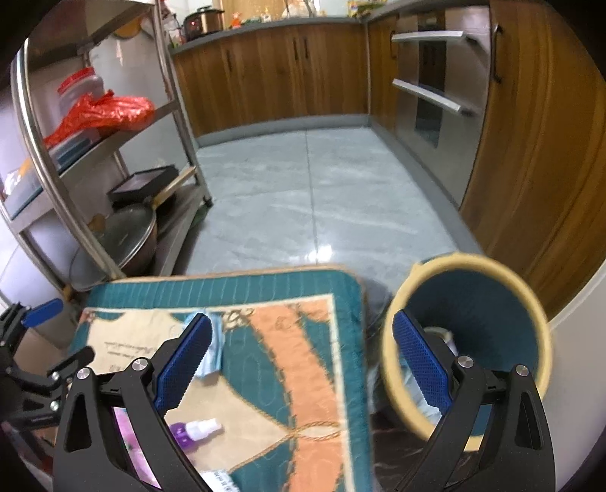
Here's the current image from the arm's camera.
Less than 0.5 m from the camera: is that where the point at (213,408) is? -> yes
depth from camera for the point at (185,220)
I need it in m. Reply in plain English. -> Close to 0.673 m.
Which is the closer of the two, the point at (290,329) or the point at (445,235)? Reply in plain English. -> The point at (290,329) is nearer.
Compare the depth of the point at (306,142) and the point at (456,179). Which is farther? Reply in plain English. -> That would be the point at (306,142).
Estimate the camera's range to the point at (240,136). I need it in m. Reply in plain English. -> Roughly 1.413 m.
How far off is the point at (306,142) from the point at (290,329), in m? Reply in plain English. -> Roughly 1.223 m.
